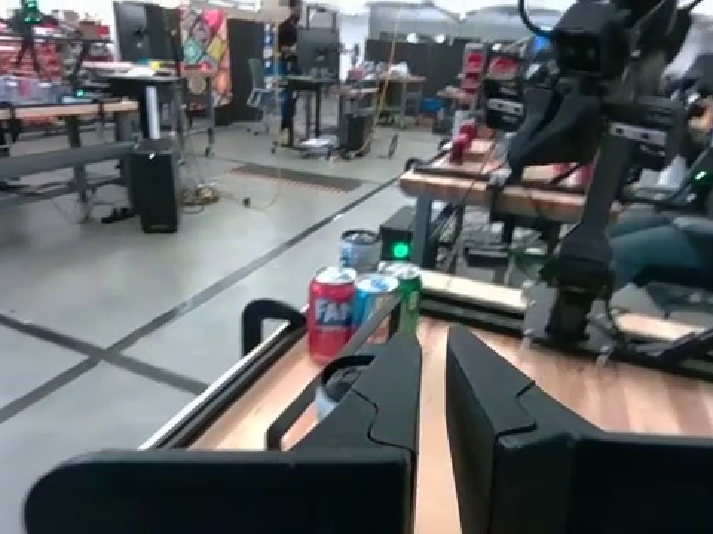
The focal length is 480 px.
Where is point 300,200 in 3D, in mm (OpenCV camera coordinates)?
(-522, -624, 4583)

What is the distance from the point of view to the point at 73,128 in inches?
142.76

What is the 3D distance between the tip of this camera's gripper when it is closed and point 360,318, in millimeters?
500

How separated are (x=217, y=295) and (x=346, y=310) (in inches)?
90.85

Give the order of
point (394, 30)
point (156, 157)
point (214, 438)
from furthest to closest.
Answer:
point (394, 30) > point (156, 157) > point (214, 438)

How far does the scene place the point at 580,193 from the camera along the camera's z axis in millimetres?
1704

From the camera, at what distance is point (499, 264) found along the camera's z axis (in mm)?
2847

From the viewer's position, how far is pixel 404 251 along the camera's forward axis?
238.5 cm

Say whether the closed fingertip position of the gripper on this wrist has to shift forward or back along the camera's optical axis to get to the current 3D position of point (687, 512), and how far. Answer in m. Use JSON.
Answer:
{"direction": "back", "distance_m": 0.074}

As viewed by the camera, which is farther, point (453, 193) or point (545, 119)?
point (453, 193)

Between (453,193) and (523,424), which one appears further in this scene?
(453,193)

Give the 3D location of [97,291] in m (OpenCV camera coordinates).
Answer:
(-1.467, 0.139, 2.775)

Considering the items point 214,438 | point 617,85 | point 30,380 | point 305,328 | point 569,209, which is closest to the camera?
point 617,85

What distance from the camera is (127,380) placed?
6.678 feet

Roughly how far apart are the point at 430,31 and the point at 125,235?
3.825 metres

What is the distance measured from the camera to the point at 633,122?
0.388 m

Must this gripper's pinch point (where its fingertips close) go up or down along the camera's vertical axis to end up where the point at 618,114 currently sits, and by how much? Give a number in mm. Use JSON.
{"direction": "up", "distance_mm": 148}

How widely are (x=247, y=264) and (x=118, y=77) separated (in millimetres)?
1898

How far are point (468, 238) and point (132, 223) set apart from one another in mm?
2570

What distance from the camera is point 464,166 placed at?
199.6 cm

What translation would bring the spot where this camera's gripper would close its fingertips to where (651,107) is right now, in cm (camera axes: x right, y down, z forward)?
(22.0, -14.7, 26.2)

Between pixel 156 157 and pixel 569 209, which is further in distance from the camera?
pixel 156 157

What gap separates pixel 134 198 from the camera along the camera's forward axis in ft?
11.850

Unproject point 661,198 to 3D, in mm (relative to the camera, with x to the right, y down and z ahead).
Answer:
(1153, -261, 1758)

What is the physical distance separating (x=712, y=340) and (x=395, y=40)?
17.611 ft

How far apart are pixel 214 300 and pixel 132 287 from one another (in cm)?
51.2

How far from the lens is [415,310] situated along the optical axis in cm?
65.4
